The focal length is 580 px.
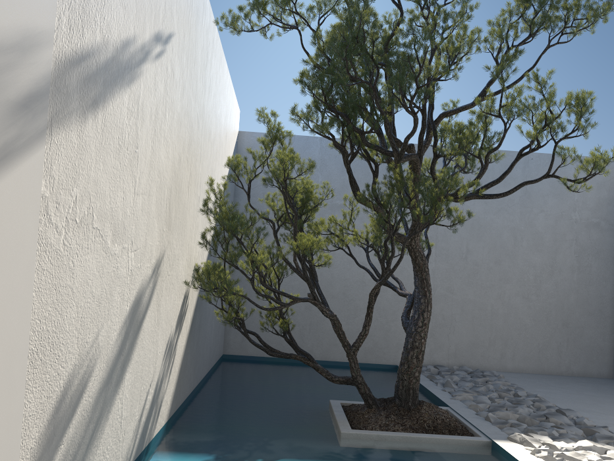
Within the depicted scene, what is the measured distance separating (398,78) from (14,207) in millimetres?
2272

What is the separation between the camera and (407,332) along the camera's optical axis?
420 cm

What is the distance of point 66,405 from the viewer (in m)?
1.93

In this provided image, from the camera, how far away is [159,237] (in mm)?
3202

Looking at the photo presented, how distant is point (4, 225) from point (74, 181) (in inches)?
18.9

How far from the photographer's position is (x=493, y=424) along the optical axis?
4.23 m

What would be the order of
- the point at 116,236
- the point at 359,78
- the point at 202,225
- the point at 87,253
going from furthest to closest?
1. the point at 202,225
2. the point at 359,78
3. the point at 116,236
4. the point at 87,253

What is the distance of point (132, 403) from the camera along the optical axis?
110 inches

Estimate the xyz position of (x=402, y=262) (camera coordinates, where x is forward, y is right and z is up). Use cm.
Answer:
(722, 118, -39)

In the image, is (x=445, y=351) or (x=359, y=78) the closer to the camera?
(x=359, y=78)

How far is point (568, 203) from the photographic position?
24.1 ft

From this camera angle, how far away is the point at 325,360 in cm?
709

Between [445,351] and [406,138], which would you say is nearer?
[406,138]

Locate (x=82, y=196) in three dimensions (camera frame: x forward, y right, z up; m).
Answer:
(1.98, -0.76, 0.12)

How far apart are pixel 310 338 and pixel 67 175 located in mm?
5524

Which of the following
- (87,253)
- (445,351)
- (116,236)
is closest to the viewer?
(87,253)

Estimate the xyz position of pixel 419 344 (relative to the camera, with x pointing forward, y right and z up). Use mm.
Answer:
(4122, 801, -813)

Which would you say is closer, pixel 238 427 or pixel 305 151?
pixel 238 427

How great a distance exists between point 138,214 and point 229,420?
6.39 feet

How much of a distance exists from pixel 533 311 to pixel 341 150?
4.33 metres

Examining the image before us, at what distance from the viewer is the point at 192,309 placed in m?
4.46

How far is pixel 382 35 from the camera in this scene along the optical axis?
3.77 meters

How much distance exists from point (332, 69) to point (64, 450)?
8.01 ft
